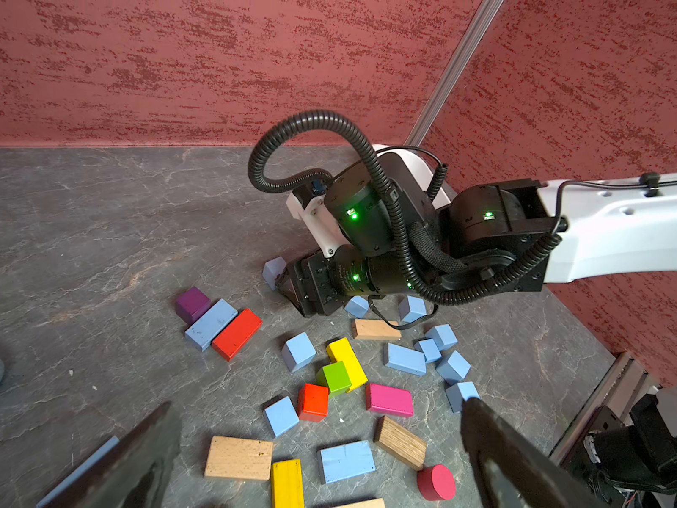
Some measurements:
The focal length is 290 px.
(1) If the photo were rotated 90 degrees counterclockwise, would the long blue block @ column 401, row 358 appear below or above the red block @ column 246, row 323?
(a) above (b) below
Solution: (a)
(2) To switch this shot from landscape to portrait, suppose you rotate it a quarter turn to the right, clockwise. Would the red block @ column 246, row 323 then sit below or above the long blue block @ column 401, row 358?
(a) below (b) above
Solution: (b)
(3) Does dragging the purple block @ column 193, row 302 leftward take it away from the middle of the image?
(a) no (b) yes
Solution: (b)
